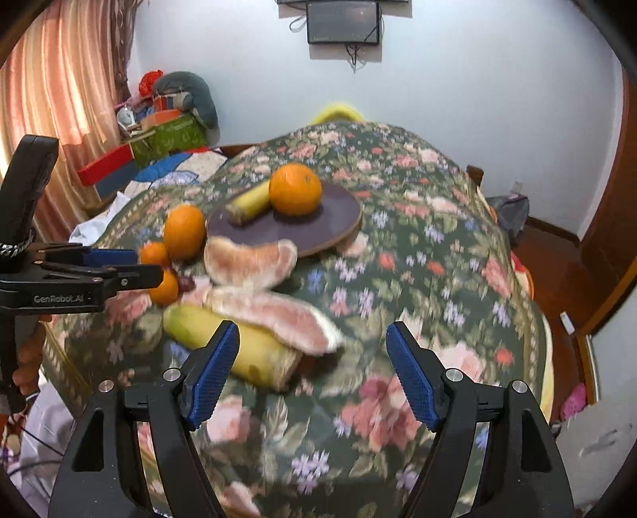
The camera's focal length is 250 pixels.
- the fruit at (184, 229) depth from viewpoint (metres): 0.240
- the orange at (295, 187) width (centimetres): 6.3
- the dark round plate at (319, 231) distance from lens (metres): 0.286
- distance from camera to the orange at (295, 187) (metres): 0.275
